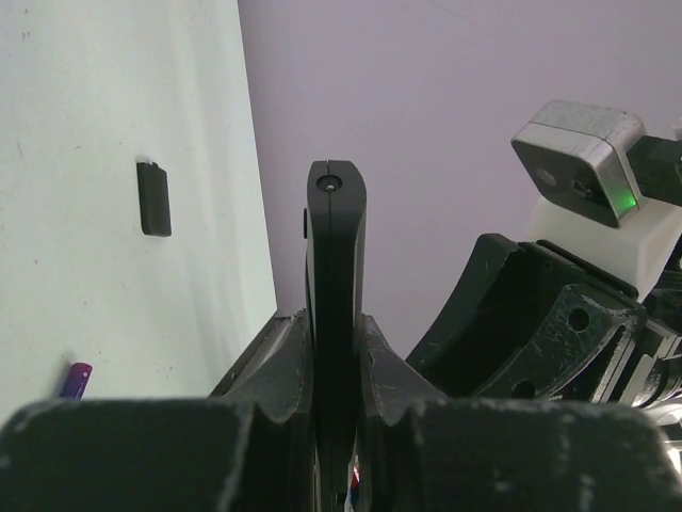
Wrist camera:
| viewer distance to the spot at x=333, y=125 | 75.2 cm |
| closest to lens, the spot at x=60, y=105 or the spot at x=355, y=294 | The spot at x=355, y=294 |
| the spot at x=333, y=125 → the spot at x=532, y=361 length | 66.0 cm |
| 3D dist the spot at x=649, y=67 to the spot at x=359, y=20 | 50.7 cm |
| the spot at x=649, y=67 camera range | 71.1 cm |
| camera-to-spot at x=359, y=20 distance | 71.9 cm |
| direct distance the spot at x=355, y=294–the spot at x=60, y=105 | 24.7 cm |
